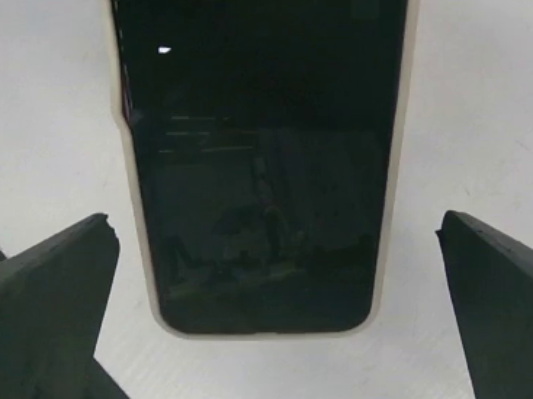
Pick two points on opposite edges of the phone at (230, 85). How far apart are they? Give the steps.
Real size: about 7.1 cm
Opposite edges: (114, 81), (405, 93)
Size in the image = sqrt((405 - 114)^2 + (93 - 81)^2) = 291 px
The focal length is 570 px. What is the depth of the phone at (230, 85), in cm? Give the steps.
Depth = focal length * real size / size in the image = 570 * 7.1 / 291 = 13.9 cm
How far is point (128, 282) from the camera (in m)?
0.361
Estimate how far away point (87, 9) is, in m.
0.429
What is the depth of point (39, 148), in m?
0.402
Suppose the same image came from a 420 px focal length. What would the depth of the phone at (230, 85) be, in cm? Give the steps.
Depth = focal length * real size / size in the image = 420 * 7.1 / 291 = 10.2 cm
